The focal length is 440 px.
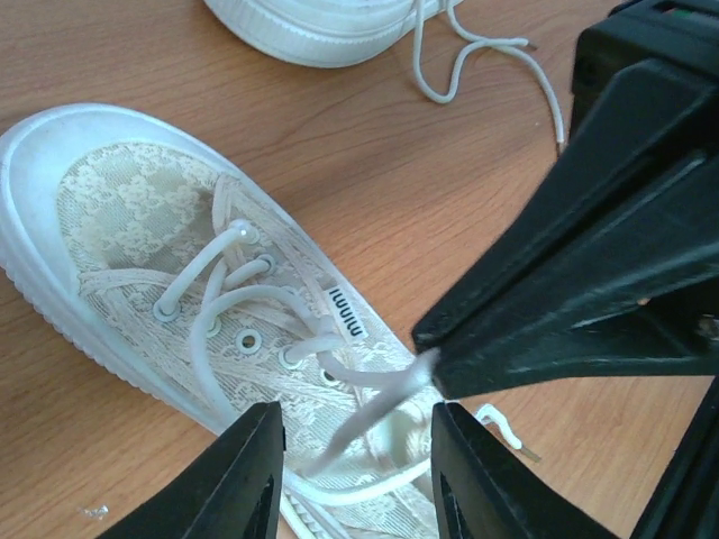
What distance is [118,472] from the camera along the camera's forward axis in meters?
0.173

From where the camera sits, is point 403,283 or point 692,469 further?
point 692,469

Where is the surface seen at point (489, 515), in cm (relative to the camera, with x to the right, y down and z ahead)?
(1.7, 3.1, 5.6)

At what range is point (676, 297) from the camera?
0.102 metres

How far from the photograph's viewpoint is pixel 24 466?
0.162 metres

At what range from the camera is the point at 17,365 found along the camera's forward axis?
171 millimetres

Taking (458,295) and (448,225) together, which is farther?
(448,225)

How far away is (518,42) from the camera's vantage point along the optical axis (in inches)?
14.56

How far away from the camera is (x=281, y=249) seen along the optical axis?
18.1 centimetres

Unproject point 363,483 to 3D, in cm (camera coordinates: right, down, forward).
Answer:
(0.3, 7.1, 14.6)

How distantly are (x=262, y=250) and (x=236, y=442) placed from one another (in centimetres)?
11.3

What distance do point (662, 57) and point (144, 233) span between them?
0.170 metres

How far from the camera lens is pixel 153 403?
18.6 centimetres

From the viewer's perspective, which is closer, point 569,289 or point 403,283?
point 569,289

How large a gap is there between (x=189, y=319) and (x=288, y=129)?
14.5cm

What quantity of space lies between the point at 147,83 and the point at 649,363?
25.0cm

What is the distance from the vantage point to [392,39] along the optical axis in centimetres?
30.1

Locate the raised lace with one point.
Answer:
(378,408)
